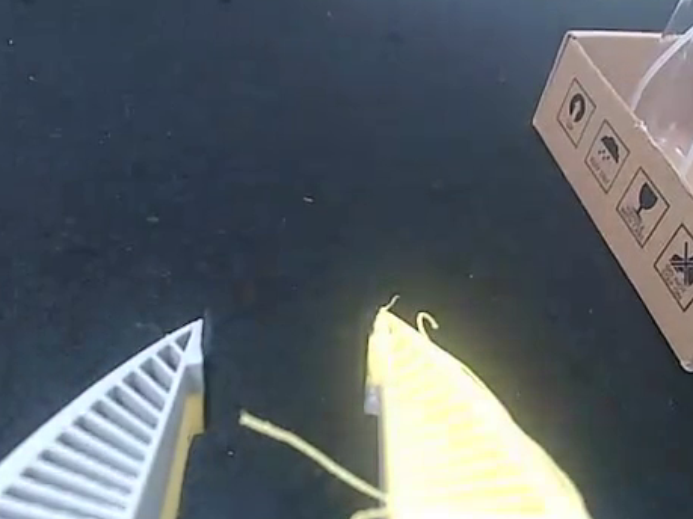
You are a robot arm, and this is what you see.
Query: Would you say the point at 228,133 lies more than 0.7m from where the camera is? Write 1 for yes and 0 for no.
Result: 0
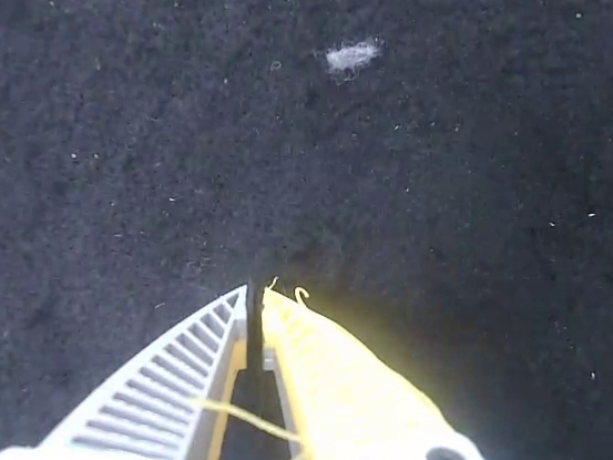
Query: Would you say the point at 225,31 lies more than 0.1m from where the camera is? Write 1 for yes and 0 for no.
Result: 1
